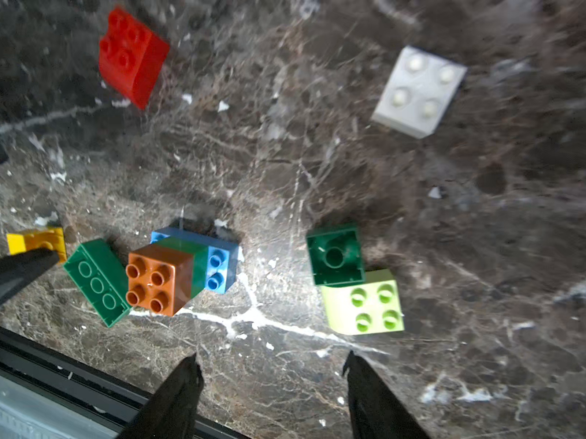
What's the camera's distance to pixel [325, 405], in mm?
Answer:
199
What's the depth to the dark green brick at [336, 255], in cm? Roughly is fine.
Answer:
16
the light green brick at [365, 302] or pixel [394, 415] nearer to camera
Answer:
pixel [394, 415]
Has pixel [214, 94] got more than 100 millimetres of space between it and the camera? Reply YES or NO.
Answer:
YES
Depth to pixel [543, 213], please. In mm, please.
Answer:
156
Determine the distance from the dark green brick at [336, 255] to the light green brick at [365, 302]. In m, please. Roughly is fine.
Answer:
0.03
